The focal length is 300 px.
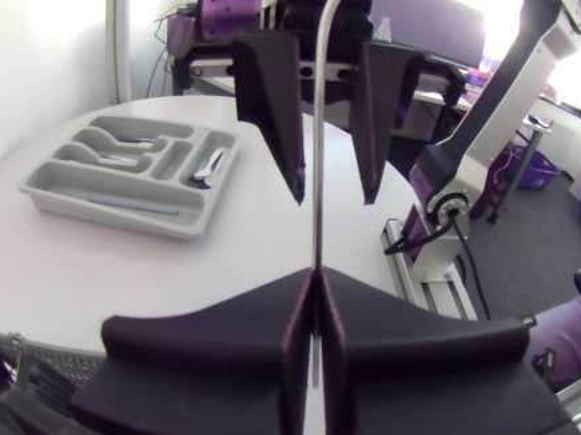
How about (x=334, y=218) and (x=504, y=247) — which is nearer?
(x=334, y=218)

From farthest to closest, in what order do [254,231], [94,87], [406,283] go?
1. [94,87]
2. [254,231]
3. [406,283]

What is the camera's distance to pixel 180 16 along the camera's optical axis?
99.8 centimetres

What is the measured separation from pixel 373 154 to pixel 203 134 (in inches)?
20.02

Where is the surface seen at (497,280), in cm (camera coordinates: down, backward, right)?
(37.0, -134.9, 111.6)

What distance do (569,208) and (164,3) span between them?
12.082ft

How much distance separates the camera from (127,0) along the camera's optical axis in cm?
58.0

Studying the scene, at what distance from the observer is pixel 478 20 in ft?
4.12

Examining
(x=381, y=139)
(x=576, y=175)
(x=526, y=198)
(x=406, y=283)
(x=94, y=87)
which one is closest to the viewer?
(x=381, y=139)

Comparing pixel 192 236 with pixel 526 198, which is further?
pixel 526 198

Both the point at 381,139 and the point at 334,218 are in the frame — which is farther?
the point at 334,218

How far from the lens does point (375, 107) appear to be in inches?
4.18

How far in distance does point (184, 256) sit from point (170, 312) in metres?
0.09

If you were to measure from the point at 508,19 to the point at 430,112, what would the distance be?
3.935 ft

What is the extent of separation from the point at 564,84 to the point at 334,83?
3566mm

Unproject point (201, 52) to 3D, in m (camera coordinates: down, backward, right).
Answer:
(-0.091, -0.147, -0.052)

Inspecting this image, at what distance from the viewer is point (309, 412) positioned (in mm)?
254

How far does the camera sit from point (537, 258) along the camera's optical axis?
1.49m

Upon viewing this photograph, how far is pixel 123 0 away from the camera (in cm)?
56.9

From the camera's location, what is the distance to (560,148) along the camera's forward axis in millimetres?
2270

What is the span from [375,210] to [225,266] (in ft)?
0.89

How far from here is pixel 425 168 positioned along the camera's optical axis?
1.042 ft

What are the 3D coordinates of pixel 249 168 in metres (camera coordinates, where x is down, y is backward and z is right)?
(-0.089, -0.552, -0.077)
